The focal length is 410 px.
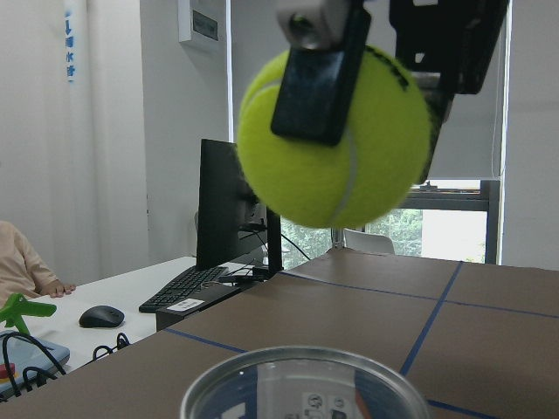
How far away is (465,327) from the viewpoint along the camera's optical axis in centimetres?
71.1

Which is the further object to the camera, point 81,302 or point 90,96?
point 90,96

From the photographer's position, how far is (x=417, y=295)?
884mm

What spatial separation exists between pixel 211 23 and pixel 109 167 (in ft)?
3.679

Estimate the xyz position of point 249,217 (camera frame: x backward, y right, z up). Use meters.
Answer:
(-1.185, -0.088, -0.019)

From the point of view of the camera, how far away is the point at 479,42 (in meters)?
0.165

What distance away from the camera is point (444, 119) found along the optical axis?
18.5 cm

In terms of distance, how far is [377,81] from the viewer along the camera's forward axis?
11.6 cm

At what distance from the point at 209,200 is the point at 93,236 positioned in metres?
1.674

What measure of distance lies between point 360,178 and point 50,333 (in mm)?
1025

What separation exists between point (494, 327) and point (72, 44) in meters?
2.352

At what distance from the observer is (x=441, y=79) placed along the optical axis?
0.178m

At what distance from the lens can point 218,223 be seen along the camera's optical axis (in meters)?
1.021

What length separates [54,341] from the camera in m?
0.896

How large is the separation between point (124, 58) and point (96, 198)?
80.9 centimetres

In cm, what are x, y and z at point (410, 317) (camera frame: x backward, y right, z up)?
(-75.7, 24.4, -19.8)

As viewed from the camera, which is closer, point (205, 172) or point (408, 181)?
point (408, 181)

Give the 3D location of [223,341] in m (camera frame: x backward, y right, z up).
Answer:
(-0.656, -0.091, -0.212)

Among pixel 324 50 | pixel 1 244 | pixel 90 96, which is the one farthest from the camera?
pixel 90 96

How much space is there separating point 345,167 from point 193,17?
2.607 meters

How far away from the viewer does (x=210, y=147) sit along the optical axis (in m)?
0.953

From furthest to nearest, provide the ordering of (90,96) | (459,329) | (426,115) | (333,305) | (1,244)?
(90,96), (1,244), (333,305), (459,329), (426,115)

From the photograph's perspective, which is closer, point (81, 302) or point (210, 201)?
point (210, 201)
